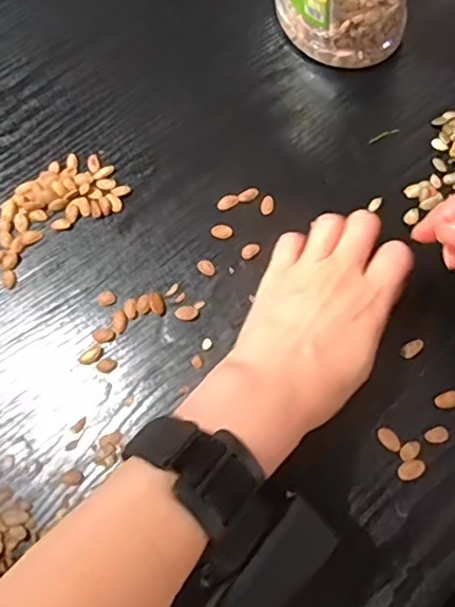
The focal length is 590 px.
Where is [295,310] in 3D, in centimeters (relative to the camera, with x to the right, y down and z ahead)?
(3.7, 0.3, 32.6)

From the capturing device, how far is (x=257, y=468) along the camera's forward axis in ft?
0.897

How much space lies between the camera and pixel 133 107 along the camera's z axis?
0.445m

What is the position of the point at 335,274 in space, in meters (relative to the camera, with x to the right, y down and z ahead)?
(0.061, -0.016, 0.332)

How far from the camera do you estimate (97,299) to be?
39.7 cm

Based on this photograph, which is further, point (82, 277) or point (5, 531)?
point (82, 277)

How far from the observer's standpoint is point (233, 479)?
262mm

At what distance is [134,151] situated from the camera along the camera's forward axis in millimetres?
432

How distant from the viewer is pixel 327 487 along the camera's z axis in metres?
0.340

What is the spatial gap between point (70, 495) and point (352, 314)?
19.1 cm

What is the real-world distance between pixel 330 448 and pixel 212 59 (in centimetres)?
30.1

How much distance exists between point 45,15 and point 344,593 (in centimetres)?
47.3

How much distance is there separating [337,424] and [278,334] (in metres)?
0.070

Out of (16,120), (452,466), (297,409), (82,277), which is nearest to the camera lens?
(297,409)

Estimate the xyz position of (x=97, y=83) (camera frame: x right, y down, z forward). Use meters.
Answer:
(-0.103, -0.173, 0.456)

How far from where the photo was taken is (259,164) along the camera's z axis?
0.412 m

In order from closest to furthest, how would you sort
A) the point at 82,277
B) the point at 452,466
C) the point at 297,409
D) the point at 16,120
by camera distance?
the point at 297,409 → the point at 452,466 → the point at 82,277 → the point at 16,120

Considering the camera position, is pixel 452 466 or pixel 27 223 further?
pixel 27 223

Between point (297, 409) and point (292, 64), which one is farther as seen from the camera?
point (292, 64)

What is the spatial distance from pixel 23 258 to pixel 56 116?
0.118m

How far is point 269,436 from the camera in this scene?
28.5 cm

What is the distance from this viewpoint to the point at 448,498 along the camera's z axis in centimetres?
33.4

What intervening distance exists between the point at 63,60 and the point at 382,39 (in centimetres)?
25.4
